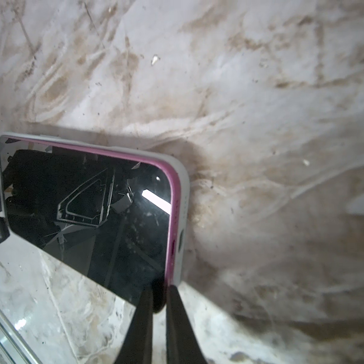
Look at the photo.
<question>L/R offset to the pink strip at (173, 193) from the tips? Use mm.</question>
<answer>right 7</answer>
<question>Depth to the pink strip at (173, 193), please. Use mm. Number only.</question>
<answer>87</answer>
